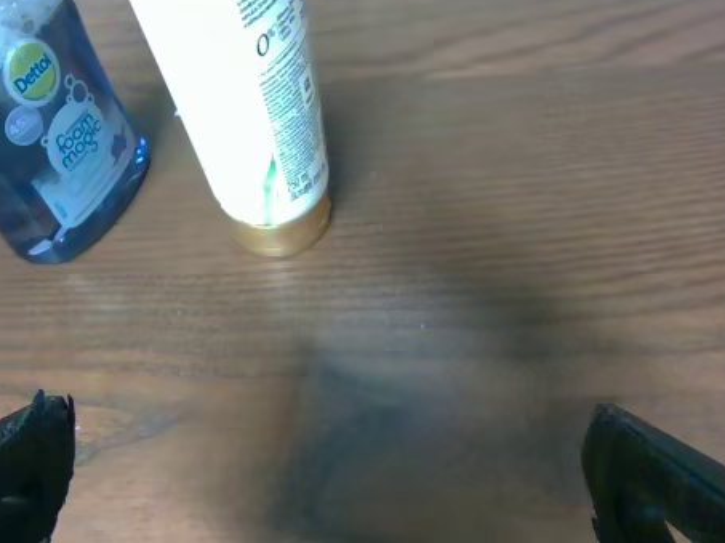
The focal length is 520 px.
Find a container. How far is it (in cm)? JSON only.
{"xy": [223, 13], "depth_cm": 13.0}
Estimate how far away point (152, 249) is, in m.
0.239
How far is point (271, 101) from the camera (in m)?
0.160
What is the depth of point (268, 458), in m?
0.187
